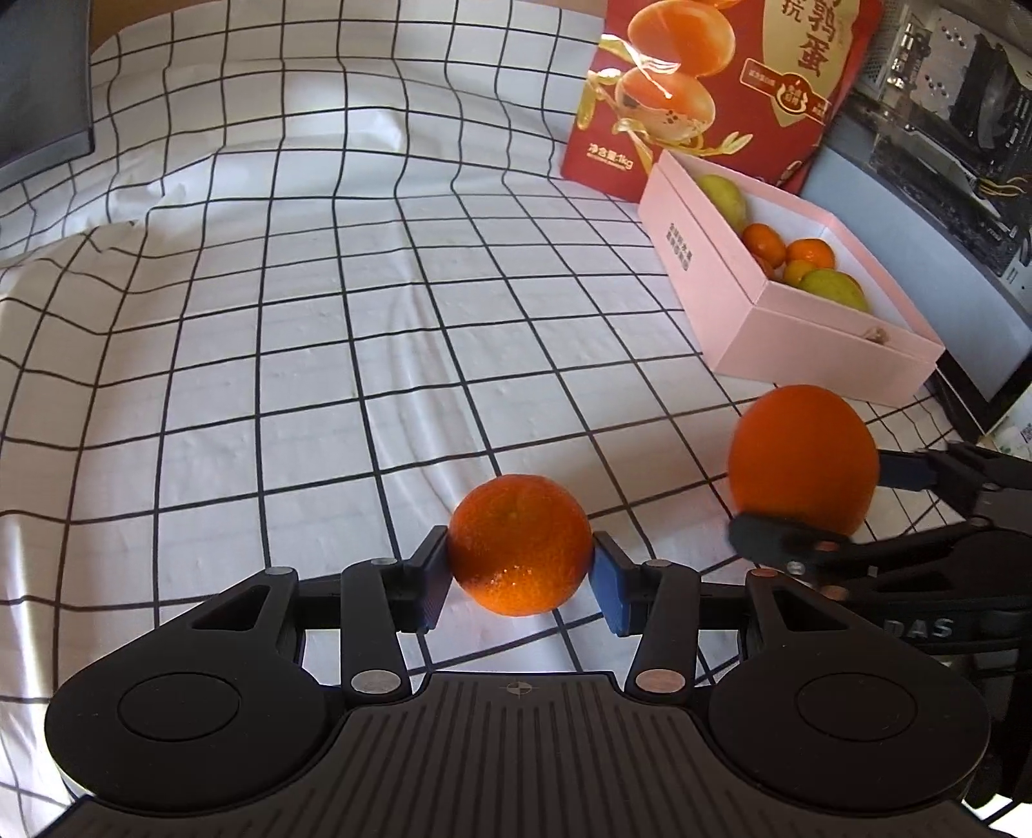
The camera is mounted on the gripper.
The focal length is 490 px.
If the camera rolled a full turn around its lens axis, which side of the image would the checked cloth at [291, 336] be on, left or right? left
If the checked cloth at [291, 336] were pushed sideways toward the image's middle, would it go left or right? right
